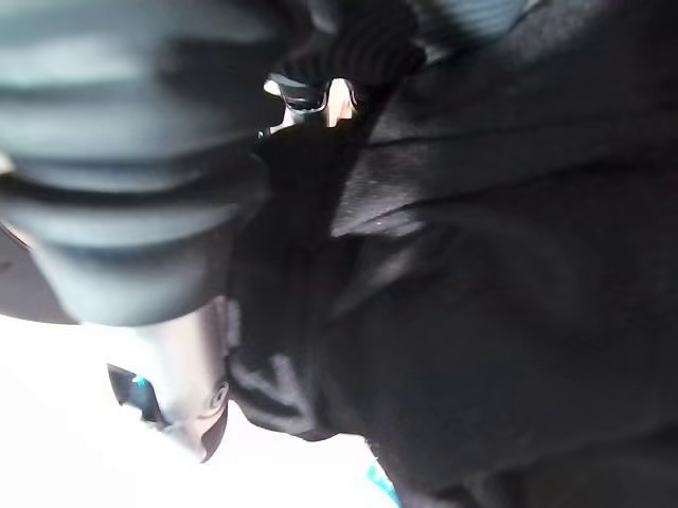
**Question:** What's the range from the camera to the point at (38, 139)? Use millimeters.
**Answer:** approximately 61 mm

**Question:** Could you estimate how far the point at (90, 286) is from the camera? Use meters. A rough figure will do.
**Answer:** approximately 0.08 m

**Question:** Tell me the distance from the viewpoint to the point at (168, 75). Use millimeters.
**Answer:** approximately 57 mm

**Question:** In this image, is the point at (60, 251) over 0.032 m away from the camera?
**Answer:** yes

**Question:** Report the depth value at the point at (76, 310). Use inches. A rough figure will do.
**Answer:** approximately 3 in

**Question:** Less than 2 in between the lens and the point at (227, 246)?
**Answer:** no

